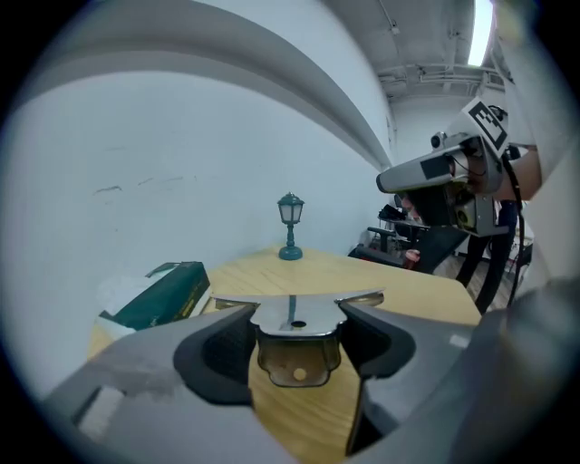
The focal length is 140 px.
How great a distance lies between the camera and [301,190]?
63.8 cm

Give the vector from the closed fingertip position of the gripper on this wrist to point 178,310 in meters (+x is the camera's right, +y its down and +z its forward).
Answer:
(-0.150, 0.042, 0.018)

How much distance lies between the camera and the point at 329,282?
29.5 centimetres

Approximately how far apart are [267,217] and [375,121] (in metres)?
1.364

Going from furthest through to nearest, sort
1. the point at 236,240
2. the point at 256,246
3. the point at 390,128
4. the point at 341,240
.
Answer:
the point at 390,128, the point at 341,240, the point at 256,246, the point at 236,240

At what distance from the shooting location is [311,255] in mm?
441

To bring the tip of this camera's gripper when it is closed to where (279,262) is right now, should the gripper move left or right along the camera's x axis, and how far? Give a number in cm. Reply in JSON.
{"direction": "left", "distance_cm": 4.4}

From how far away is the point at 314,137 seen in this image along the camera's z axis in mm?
629

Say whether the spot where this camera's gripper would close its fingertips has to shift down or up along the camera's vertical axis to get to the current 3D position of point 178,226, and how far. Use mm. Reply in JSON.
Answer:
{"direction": "up", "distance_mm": 76}

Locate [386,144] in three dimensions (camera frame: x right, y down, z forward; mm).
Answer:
(1202, -1143, 1351)

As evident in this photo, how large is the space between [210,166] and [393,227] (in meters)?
2.541

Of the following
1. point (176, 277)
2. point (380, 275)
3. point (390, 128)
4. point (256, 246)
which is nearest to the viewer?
point (176, 277)

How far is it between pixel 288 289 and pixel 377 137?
146.8 centimetres

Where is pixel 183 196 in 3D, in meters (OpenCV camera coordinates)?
(-0.296, -0.104, 0.310)

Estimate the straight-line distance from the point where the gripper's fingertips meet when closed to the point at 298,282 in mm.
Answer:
194

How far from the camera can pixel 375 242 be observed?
175.0cm

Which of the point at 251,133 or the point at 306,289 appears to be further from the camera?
the point at 251,133

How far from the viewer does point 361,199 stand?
1249mm

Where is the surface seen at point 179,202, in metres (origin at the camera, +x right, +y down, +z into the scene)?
(-0.303, -0.086, 0.306)

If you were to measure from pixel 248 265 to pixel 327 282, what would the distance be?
215 millimetres

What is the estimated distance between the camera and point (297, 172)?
0.599m

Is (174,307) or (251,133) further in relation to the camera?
(251,133)

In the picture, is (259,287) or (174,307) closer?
(174,307)

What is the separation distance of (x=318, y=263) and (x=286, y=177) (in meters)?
0.386

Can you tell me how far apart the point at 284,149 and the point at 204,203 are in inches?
15.07

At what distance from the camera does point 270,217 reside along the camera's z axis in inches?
21.26

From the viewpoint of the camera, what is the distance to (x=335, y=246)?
0.996 metres
